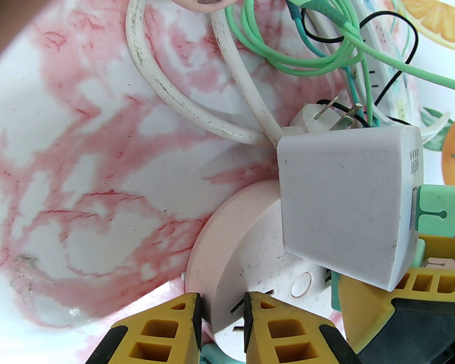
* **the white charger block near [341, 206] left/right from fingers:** 4.3 centimetres right
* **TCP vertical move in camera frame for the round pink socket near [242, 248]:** up
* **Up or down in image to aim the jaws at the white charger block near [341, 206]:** up
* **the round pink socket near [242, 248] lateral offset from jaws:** 1.4 centimetres right
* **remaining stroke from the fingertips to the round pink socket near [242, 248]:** 0.7 centimetres
